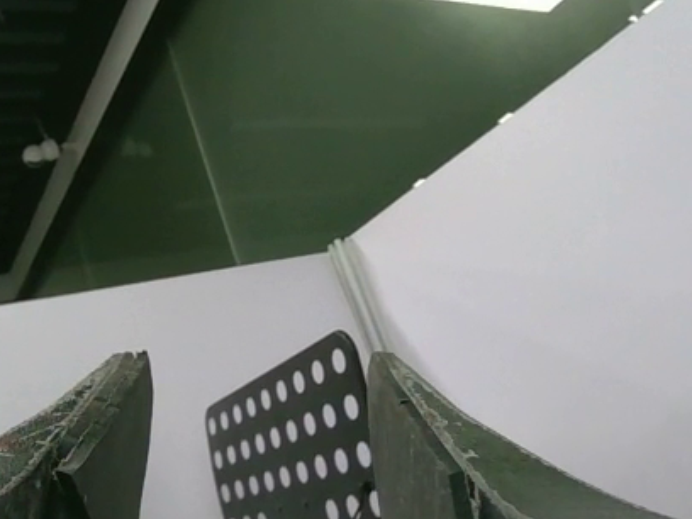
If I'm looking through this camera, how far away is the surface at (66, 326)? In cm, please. 100
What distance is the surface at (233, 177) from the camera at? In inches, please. 71
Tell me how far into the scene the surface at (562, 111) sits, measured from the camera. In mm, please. 931
